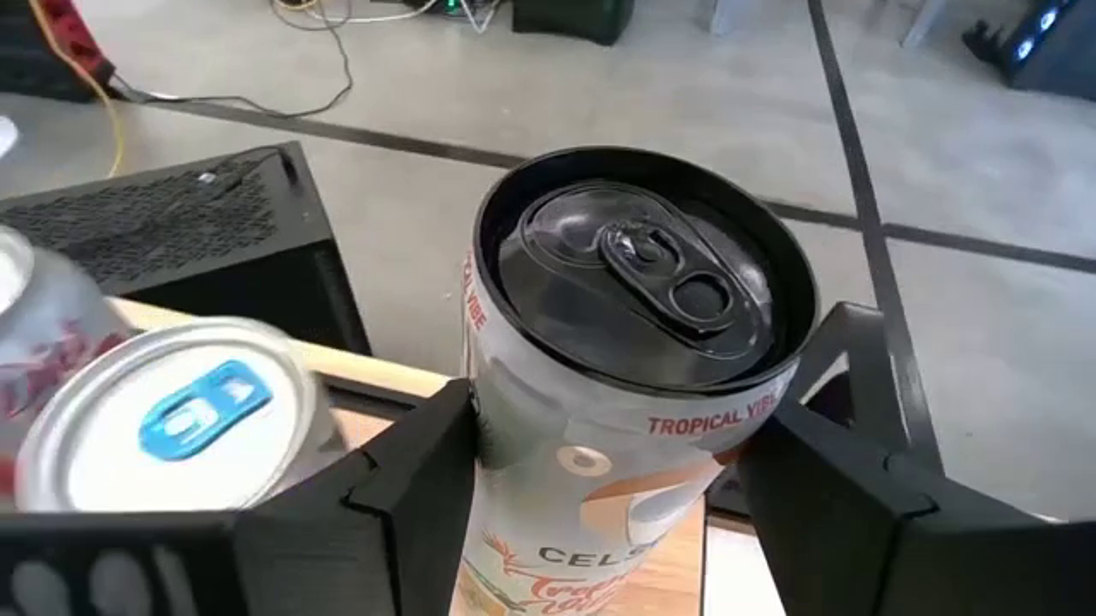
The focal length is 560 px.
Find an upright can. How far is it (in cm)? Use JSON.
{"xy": [625, 411], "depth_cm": 7.3}
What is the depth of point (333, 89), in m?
1.921
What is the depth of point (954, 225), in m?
1.685
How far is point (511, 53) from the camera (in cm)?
219.2
